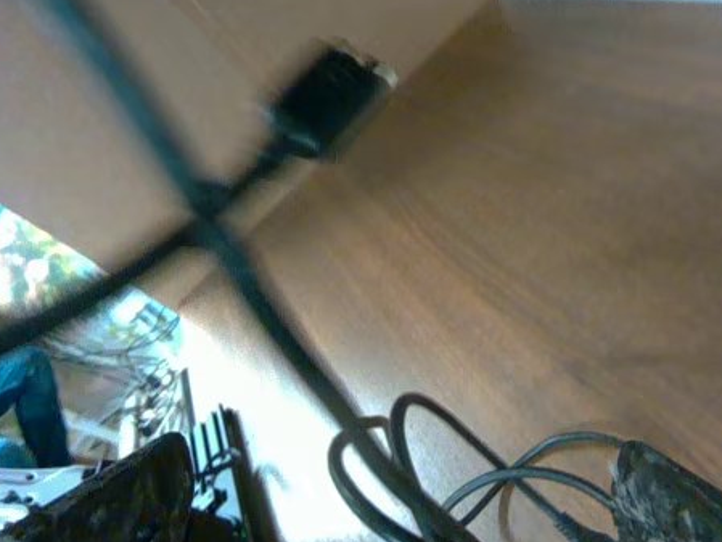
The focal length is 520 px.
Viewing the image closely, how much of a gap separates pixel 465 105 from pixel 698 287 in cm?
46.5

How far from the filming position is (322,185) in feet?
2.929

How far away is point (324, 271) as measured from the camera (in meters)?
0.730

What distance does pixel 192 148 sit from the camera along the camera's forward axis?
34.71 inches

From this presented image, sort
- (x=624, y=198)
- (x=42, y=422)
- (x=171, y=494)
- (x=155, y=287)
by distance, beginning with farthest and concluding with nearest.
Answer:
(x=42, y=422) > (x=155, y=287) > (x=624, y=198) > (x=171, y=494)

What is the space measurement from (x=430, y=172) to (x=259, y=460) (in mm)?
418

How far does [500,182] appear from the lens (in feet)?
1.971

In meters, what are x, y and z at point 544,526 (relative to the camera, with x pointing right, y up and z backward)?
(0.128, -0.179, -0.354)

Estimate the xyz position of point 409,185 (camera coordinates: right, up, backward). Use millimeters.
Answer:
(68, 118, -721)

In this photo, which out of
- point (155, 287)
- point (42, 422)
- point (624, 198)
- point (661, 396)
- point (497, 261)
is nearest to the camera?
point (661, 396)

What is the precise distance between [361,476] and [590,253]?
0.294 metres

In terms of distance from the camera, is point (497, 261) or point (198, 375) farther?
point (198, 375)

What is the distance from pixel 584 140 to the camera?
1.808 ft

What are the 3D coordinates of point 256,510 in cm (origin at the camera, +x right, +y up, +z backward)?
(-10.6, -24.6, -54.4)

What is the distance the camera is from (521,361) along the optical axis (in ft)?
1.452

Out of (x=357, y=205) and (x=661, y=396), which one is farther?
(x=357, y=205)

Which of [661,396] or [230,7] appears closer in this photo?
[661,396]

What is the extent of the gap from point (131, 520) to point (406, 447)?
41.8 cm

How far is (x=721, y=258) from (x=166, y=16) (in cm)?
78.2

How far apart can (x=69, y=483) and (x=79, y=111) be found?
0.589 m

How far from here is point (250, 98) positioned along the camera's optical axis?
2.866 ft

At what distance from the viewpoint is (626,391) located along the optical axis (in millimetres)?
369

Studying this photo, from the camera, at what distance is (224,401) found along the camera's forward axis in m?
0.699
